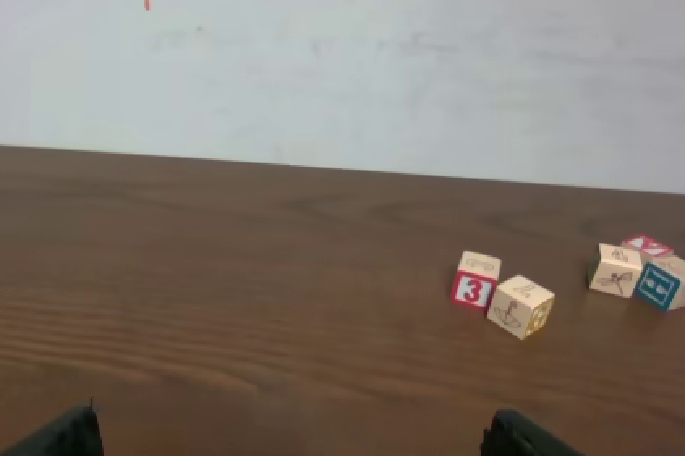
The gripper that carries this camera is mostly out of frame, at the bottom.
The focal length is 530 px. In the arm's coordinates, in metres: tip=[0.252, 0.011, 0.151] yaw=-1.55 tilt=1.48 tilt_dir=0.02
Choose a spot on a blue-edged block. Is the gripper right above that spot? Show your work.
Blue-edged block: pixel (658, 283)
Where the gripper would land: below the image
Error right in the image ≈ 0.290 m
Error up in the image ≈ 0.266 m
Image right, in the arm's axes = (cos(yaw), sin(yaw)) = (cos(-1.55), sin(-1.55)) = (0.021, -1.000)
Image up, in the arm's axes = (-sin(yaw), cos(yaw)) = (1.000, 0.021)
Move = error right * image right + error up * image up = 0.290 * (0.021, -1.000) + 0.266 * (1.000, 0.021) = (0.272, -0.284) m
Goal = tip + move = (0.252, 0.011) + (0.272, -0.284) = (0.524, -0.273) m
Length of the move = sqrt(0.272^2 + (-0.284)^2) = 0.393 m
Lined up (within 0.02 m)? 0.393 >= 0.02, so no
